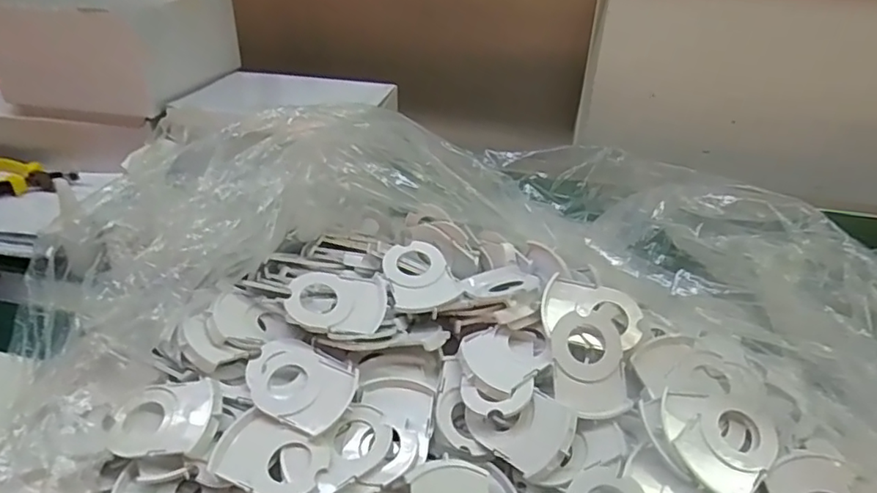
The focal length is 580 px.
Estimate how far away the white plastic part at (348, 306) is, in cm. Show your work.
Endpoints: (284, 300), (385, 313)
Actual span ~ 8.3 cm
Apparent span = sqrt((385 - 284)**2 + (313 - 300)**2) = 102 px
Depth = focal length * actual span / apparent span = 580 * 8.3 / 102 = 47.2 cm
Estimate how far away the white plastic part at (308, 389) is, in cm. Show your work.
Endpoints: (248, 361), (347, 407)
Actual span ~ 8.3 cm
Apparent span = sqrt((347 - 248)**2 + (407 - 361)**2) = 109 px
Depth = focal length * actual span / apparent span = 580 * 8.3 / 109 = 44.2 cm
